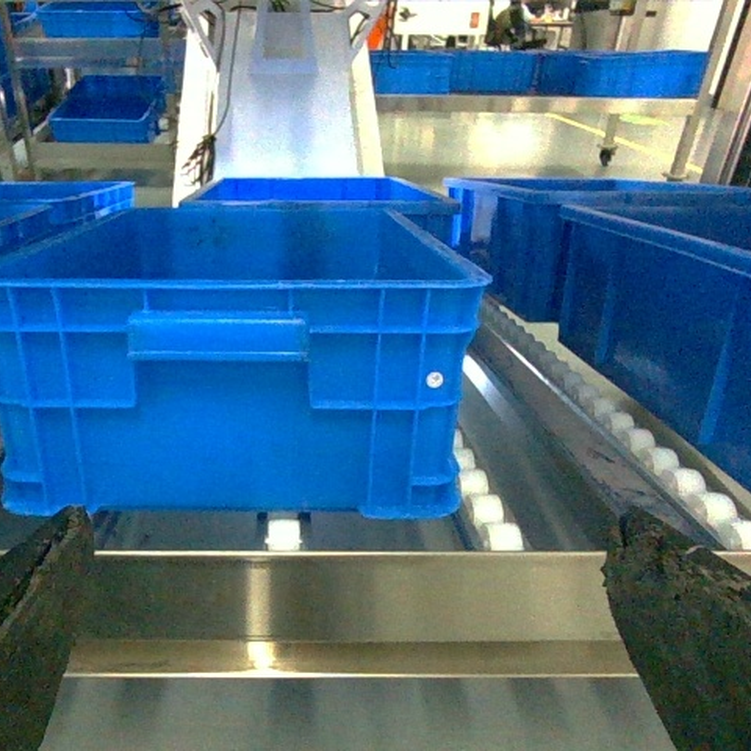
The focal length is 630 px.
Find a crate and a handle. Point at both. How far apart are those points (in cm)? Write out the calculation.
Crate: at (204, 359), depth ≈ 36.1 cm
Handle: at (161, 335), depth ≈ 35.9 cm
Offset across the image ≈ 2.7 cm
Depth offset = 36.1 − 35.9 = 0.2 cm
Straight-line distance = √(offset across the image² + depth offset²) = √(2.7² + 0.2²) = 2.7 cm
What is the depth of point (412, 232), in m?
0.565
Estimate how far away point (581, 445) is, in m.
0.513
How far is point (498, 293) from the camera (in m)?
0.975
